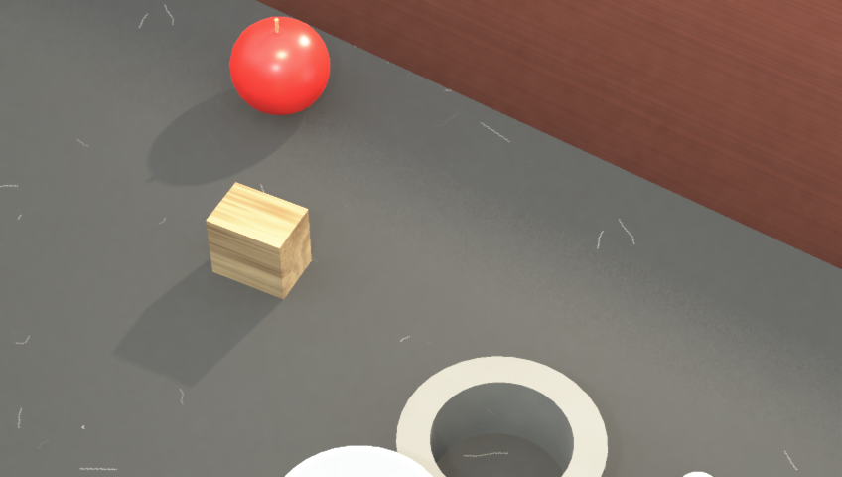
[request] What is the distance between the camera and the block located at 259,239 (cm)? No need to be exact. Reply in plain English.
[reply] Along the camera's viewing axis, the block located at 259,239 is 98 centimetres out.
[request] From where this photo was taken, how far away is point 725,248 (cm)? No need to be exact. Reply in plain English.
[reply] The range from the camera to point 725,248 is 104 centimetres.
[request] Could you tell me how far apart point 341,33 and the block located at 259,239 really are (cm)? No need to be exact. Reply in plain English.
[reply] The vector from point 341,33 to the block located at 259,239 has a length of 80 centimetres.
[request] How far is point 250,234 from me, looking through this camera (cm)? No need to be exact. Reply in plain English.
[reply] The photo places point 250,234 at a depth of 99 centimetres.
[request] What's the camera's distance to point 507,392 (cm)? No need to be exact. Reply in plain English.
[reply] The distance between the lens and point 507,392 is 92 centimetres.
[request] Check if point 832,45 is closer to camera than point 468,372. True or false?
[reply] false
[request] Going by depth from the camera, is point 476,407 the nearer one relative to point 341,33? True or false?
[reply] true
